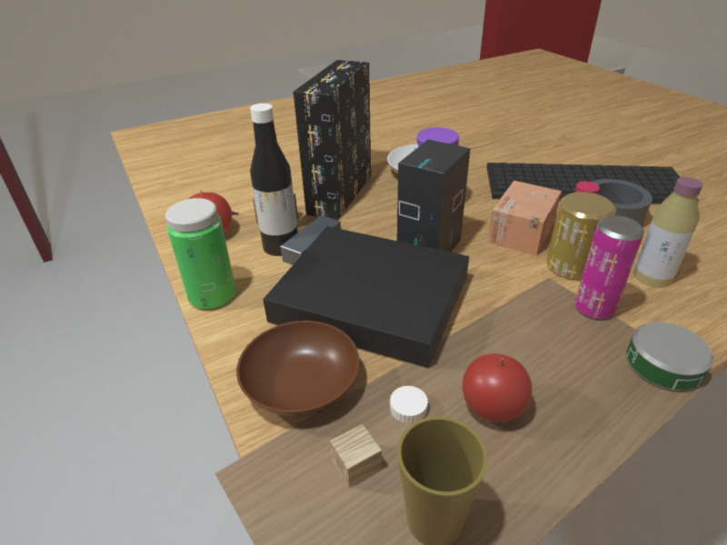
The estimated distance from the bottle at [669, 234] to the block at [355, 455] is 51.4cm.
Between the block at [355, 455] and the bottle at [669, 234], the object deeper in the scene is the bottle.
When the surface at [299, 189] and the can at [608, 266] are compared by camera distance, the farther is the surface at [299, 189].
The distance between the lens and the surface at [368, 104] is 95.0cm.
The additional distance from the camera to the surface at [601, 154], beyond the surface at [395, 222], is 19.8cm.
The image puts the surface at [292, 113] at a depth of 133.6cm.
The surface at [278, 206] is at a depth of 77.9cm.
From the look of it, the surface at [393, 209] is 94.1cm from the camera.
